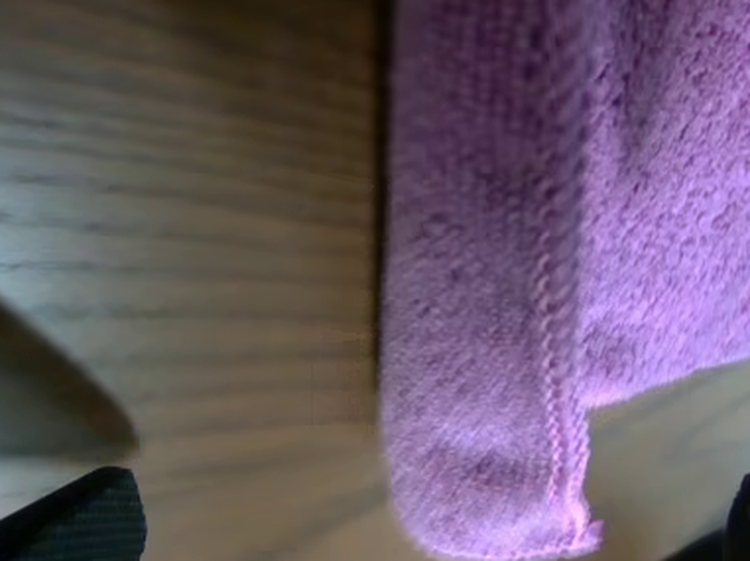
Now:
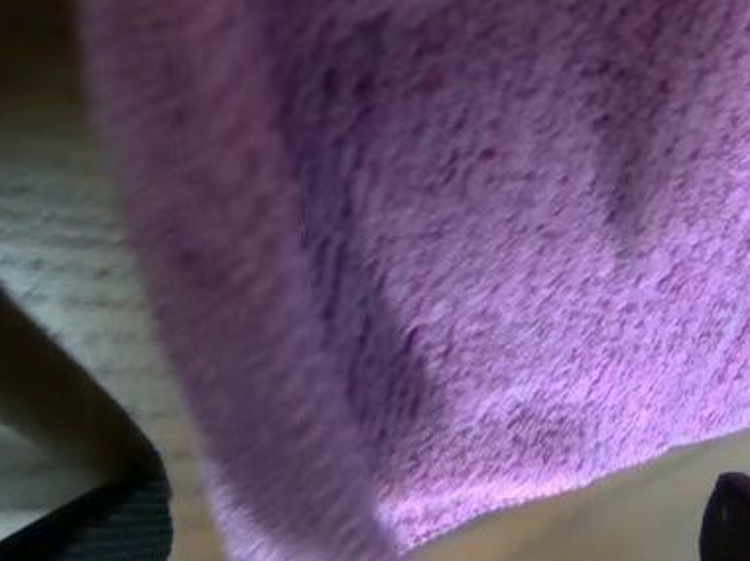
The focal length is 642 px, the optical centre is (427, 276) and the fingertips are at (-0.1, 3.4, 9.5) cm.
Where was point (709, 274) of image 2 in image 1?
out of view
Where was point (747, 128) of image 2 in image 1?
out of view
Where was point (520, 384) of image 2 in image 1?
[599, 304]
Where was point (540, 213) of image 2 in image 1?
[643, 155]
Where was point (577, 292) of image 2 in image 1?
[654, 225]
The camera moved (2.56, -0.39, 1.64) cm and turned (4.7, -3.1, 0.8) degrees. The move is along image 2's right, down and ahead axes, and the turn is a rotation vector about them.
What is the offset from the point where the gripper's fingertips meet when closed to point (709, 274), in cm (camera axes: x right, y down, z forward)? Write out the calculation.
Same point in image 1: out of view, so can't triangulate
Estimated depth ≈ 13.4 cm
Right of the camera = (x - centre x) · depth / focal length = (709 - 427) · 13.4 / 642 = 5.9 cm
Down from the camera = (y - centre y) · depth / focal length = (274 - 276) · 13.4 / 642 = 0.0 cm
Offset = (right, down, depth) - fingertips = (5.9, 0.0, 13.4) - (-0.1, 3.4, 9.5) = (6.0, -3.4, 3.9) cm
Between the fingers? no
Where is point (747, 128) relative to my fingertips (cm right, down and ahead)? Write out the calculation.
Same point in image 1: out of view, so can't triangulate
Estimated depth ≈ 11.3 cm
Right of the camera = (x - centre x) · depth / focal length = (747 - 427) · 11.3 / 642 = 5.6 cm
Down from the camera = (y - centre y) · depth / focal length = (128 - 276) · 11.3 / 642 = -2.6 cm
Offset = (right, down, depth) - fingertips = (5.6, -2.6, 11.3) - (-0.1, 3.4, 9.5) = (5.7, -6.0, 1.8) cm
Between the fingers? no
